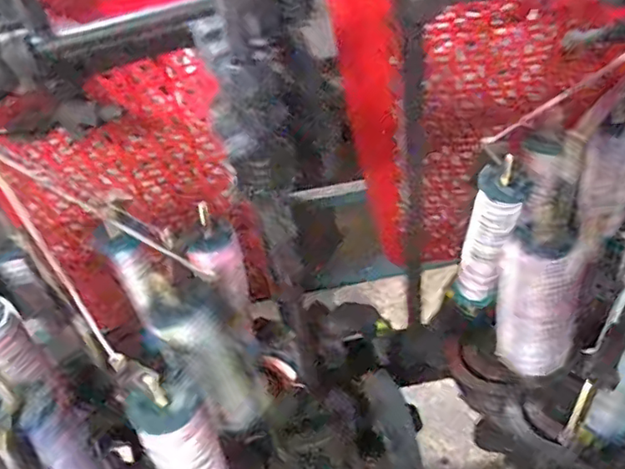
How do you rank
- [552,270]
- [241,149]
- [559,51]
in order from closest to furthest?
[241,149] < [552,270] < [559,51]

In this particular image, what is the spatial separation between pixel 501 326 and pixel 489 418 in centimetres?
10.1

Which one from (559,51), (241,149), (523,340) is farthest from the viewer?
(559,51)

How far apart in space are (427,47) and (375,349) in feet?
1.12

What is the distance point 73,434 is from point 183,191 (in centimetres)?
32.2

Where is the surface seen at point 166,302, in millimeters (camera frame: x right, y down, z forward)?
(-112, 52, 450)

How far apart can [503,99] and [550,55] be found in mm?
66

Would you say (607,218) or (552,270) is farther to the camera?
(607,218)

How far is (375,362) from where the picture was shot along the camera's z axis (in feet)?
2.20

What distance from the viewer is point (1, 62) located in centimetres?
35.5

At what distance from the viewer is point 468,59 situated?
61.6 cm

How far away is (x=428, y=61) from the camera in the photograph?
2.040 feet

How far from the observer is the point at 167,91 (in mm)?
607

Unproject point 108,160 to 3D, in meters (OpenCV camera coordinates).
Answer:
(-0.222, -0.080, 0.637)

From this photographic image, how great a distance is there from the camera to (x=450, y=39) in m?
0.60

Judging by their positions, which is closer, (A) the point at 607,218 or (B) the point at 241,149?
(B) the point at 241,149

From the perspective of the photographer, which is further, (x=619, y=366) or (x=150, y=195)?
(x=150, y=195)

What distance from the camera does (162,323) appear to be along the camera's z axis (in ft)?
1.48

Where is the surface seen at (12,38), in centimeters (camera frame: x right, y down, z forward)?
(-18.2, -11.9, 35.9)

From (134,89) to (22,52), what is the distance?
0.786 feet

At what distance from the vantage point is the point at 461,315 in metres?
0.63

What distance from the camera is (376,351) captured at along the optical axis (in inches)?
26.38

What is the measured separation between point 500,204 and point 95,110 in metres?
0.34
